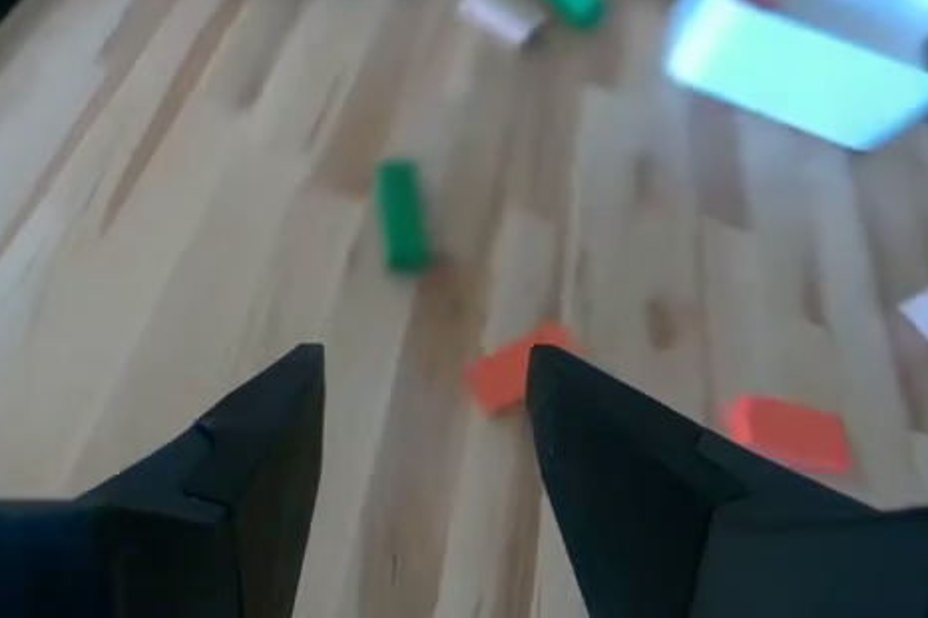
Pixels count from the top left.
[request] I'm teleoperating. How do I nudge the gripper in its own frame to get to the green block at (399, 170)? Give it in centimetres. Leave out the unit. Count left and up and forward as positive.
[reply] -0.2, -2.8, 31.0
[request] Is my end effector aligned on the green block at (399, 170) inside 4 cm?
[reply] yes
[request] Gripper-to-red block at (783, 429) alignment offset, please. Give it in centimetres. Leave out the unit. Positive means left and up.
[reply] -21.5, -15.2
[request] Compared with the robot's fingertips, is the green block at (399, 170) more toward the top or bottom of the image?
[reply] top
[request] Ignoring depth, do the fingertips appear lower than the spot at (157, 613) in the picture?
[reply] no
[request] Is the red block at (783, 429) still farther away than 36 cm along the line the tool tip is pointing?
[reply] no
